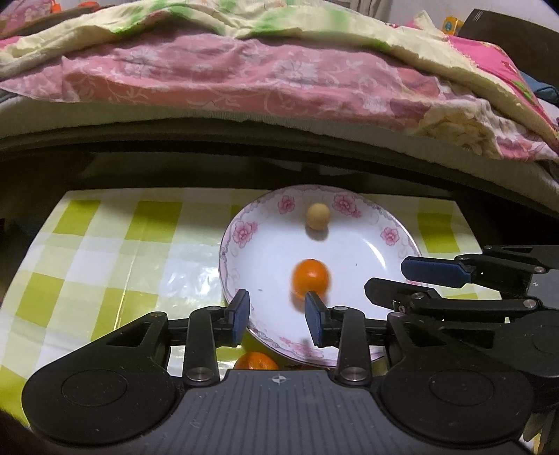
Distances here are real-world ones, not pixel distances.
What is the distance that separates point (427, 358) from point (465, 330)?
4.0cm

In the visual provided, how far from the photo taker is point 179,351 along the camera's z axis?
0.176 metres

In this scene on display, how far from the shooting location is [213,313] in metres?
0.108

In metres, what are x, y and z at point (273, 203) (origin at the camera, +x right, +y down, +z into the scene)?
(-0.005, -0.032, 0.261)

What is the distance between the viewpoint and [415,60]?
227mm

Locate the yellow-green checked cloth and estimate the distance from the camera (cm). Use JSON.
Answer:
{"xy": [105, 263], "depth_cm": 22.0}

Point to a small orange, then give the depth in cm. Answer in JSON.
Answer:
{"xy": [311, 282], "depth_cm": 19.9}

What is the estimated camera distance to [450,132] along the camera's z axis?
0.227 metres

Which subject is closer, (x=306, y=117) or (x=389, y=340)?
(x=389, y=340)

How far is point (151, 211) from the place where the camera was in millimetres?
270

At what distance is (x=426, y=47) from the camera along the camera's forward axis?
0.262 meters

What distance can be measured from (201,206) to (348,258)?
167 mm

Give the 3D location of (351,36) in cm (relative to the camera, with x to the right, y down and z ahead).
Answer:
(8.1, -22.0, 21.8)

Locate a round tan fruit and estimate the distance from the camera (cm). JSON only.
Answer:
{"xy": [318, 217], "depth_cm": 25.4}

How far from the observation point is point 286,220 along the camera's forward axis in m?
0.266

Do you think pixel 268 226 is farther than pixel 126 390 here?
Yes

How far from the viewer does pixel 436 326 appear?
3.27 inches

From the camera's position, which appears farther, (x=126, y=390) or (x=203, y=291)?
(x=203, y=291)

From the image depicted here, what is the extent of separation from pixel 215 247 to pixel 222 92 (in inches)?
5.68

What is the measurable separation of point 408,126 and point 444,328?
212mm
